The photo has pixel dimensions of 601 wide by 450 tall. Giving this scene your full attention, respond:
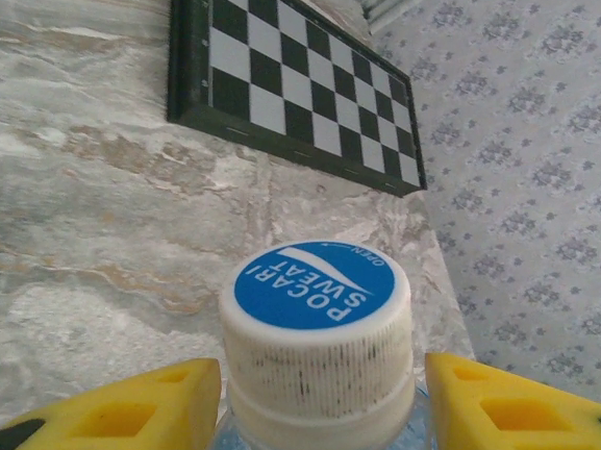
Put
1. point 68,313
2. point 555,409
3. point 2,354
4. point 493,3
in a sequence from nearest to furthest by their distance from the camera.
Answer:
point 555,409, point 2,354, point 68,313, point 493,3

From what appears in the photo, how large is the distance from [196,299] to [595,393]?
61.9 centimetres

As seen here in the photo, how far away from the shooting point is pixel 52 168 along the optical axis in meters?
0.277

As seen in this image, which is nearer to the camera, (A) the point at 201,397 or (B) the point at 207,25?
(A) the point at 201,397

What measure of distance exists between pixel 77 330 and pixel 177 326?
0.228ft

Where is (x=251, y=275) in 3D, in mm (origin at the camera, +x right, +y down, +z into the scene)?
(-10, 10, 81)

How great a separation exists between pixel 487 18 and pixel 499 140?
18.1 cm

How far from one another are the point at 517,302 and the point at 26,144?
67.4 cm

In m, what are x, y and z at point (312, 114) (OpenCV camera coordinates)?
(0.013, -0.115, 0.422)

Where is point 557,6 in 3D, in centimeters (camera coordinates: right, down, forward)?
(34.7, -29.5, 53.7)

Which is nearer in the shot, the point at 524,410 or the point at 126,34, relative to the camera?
the point at 524,410

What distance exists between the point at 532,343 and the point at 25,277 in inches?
27.00

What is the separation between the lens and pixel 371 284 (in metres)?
0.075

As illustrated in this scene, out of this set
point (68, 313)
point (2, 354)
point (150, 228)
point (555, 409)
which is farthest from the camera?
point (150, 228)

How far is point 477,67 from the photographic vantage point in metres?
0.620

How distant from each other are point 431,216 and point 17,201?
61.4cm

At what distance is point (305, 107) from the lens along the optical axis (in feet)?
1.365

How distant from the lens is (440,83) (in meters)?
0.663

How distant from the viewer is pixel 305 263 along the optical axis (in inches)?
3.31

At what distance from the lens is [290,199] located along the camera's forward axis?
42.7cm

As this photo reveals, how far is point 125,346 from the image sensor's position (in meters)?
0.281

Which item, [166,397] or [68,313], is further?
[68,313]

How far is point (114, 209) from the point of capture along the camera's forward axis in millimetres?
299
